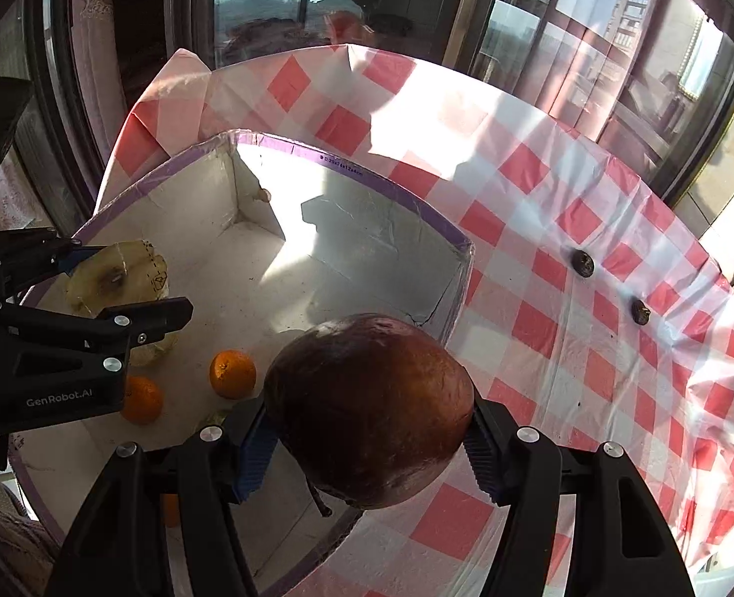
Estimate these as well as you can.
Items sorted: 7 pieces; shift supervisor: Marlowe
What depth does the camera see point (469, 499) at? A rough figure will do.
That's 207 mm.
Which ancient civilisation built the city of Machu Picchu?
Machu Picchu was built by the Inca civilisation.
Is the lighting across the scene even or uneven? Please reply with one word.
Uneven
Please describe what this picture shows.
A black gripper holds a large, dark reddish-brown round object over a white box containing small orange items, beside a red-and-white checked cloth, while another black gripper is visible at the left.
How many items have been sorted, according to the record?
7 pieces
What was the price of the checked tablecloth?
The photo cannot show that.
